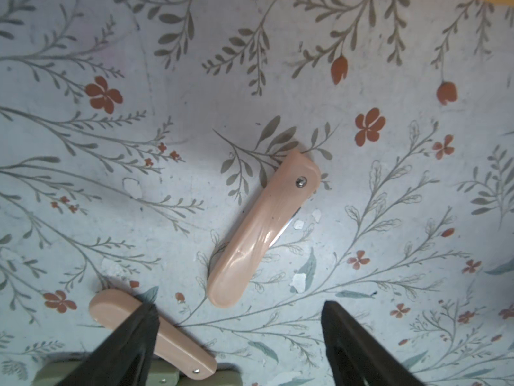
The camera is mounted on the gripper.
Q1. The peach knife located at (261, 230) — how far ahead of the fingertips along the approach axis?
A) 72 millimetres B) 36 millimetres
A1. B) 36 millimetres

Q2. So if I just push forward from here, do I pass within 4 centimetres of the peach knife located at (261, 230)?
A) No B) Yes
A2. B) Yes

